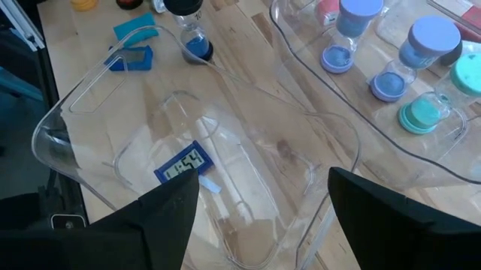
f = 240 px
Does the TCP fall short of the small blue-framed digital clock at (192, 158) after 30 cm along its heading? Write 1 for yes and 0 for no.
0
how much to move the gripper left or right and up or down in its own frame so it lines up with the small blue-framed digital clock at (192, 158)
left: 7.4 cm, down: 7.3 cm
